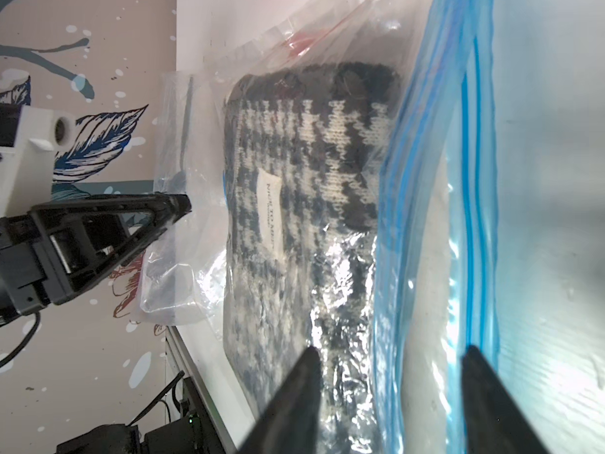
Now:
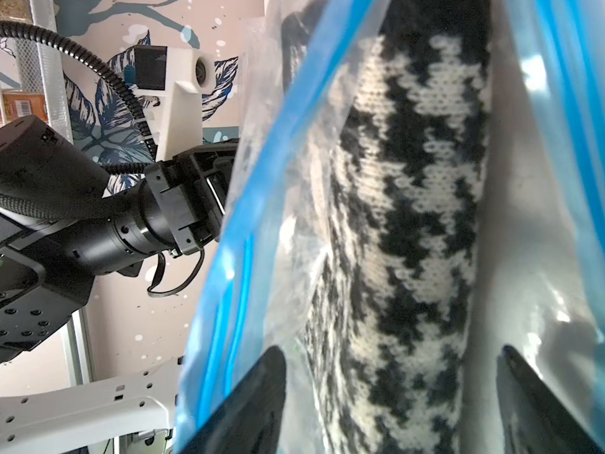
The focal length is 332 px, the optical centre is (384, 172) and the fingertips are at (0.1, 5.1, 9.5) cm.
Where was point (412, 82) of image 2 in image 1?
[361, 126]
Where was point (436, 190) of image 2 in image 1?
[374, 190]
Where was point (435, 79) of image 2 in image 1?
[374, 125]
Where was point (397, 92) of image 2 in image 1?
[352, 132]
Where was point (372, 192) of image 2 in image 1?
[333, 194]
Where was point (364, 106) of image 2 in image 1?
[330, 139]
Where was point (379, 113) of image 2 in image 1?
[340, 144]
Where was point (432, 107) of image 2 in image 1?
[372, 141]
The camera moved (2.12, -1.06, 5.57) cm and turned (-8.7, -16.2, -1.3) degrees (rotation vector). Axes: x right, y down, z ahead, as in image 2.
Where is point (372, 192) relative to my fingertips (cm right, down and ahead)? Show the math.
Same point in image 1: (333, 194)
Lens distortion: small
Without the rotation = (333, 194) rotated by (8.7, 16.2, 1.3) degrees = (428, 143)
Disparity in x = 428 - 372 = 56 px
Pixels from centre = 428 - 384 = 44 px
Depth = (focal length * move right - pixels from centre * move ahead) / disparity = (332 * 2.12 - 44 * 5.57) / 56 = (703.84 - 245.08) / 56 = 458.76 / 56 = 8.2 cm
Right of the camera = (x - centre x) * depth / focal length = (372 - 384) * 8.2 / 332 = -0.3 cm
Down from the camera = (y - centre y) * depth / focal length = (192 - 172) * 8.2 / 332 = 0.5 cm
From the fingertips = (right, down, depth) - fingertips = (-0.3, 0.5, 8.2) - (0.1, 5.1, 9.5) = (-0.4, -4.6, -1.3) cm
Between the fingers? no
